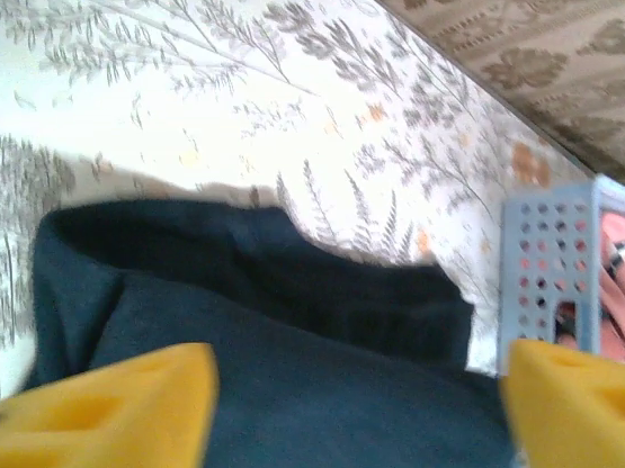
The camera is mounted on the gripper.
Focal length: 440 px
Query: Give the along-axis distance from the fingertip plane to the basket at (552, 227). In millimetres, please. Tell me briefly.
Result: 229 millimetres ahead.
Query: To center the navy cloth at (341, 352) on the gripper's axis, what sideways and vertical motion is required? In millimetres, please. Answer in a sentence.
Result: It's 5 millimetres left and 68 millimetres down in the gripper's frame.
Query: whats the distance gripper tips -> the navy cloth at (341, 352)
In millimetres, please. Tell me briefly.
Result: Approximately 98 millimetres.
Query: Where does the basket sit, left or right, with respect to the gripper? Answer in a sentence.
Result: It's right for the basket.
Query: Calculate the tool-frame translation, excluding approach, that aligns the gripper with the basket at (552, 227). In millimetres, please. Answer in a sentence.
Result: To center the basket at (552, 227) on the tool axis, the gripper moves 156 millimetres right and 96 millimetres down.
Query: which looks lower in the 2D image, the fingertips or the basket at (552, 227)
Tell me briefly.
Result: The fingertips are lower in the 2D image.
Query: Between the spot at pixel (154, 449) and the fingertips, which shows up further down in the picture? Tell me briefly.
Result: In the picture, the spot at pixel (154, 449) appears further down.
